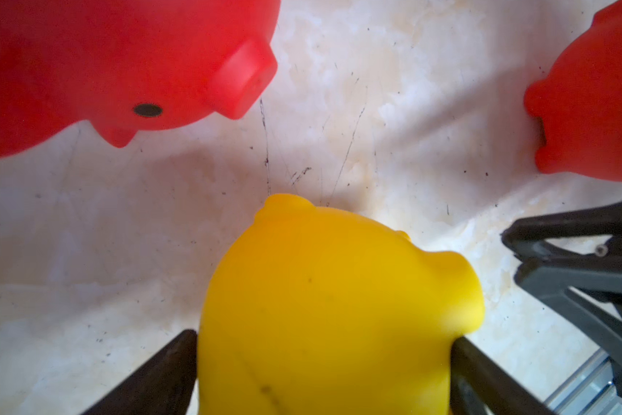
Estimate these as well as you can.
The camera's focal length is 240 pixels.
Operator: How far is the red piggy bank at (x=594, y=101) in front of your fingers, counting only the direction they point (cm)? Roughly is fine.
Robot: 11 cm
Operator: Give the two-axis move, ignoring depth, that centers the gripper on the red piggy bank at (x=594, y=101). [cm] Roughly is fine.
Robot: 19 cm right; 7 cm up
